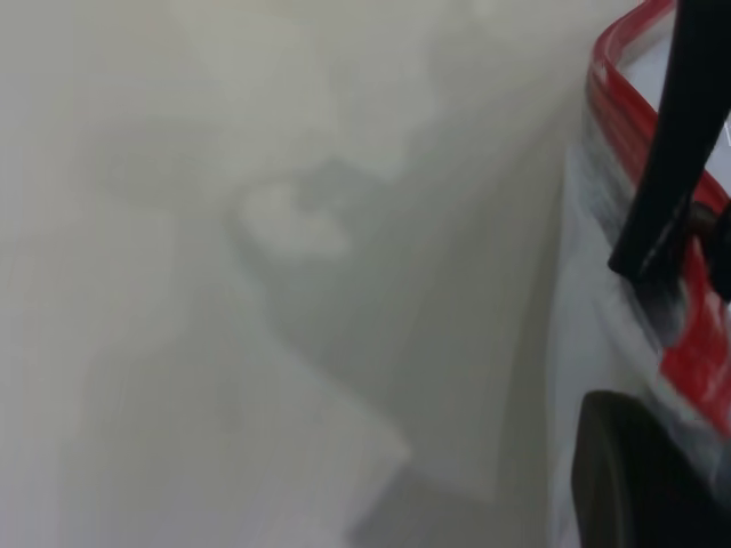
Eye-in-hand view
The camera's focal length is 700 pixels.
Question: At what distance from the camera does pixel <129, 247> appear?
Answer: 221 mm

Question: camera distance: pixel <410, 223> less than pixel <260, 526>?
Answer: no

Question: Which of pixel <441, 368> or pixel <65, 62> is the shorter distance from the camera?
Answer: pixel <441, 368>

